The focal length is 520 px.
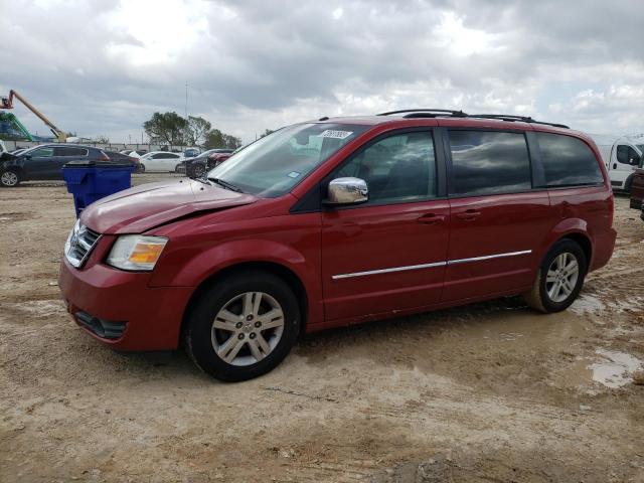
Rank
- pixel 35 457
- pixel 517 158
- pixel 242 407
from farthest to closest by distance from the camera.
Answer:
pixel 517 158 → pixel 242 407 → pixel 35 457

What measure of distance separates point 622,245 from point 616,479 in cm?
712

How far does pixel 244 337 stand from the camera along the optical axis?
3.32 metres

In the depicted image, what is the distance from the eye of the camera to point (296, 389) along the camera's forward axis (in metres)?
3.33

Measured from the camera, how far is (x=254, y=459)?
8.63 ft

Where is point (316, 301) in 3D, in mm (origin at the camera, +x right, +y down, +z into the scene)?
(-38, 411, 3557)

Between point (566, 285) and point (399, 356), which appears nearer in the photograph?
point (399, 356)

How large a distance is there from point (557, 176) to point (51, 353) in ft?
14.7

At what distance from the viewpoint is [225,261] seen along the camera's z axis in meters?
3.15

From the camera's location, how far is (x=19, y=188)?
1733cm

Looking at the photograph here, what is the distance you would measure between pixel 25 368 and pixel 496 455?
9.80 feet

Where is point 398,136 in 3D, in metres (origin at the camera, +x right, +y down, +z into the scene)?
(0.58, -0.79, 3.90)

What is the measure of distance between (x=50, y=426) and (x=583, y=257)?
468cm

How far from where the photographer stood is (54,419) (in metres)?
2.88

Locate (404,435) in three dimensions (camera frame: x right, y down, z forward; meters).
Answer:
(0.46, 1.08, 2.90)

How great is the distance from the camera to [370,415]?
121 inches

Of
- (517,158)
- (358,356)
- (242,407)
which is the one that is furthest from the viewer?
(517,158)

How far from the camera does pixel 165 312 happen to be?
310 cm

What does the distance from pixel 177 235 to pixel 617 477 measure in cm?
268

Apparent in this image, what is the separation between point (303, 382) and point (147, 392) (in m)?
0.98

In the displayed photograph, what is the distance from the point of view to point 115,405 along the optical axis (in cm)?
306

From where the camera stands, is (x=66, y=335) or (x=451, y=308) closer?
(x=66, y=335)

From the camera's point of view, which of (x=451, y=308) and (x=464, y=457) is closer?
(x=464, y=457)
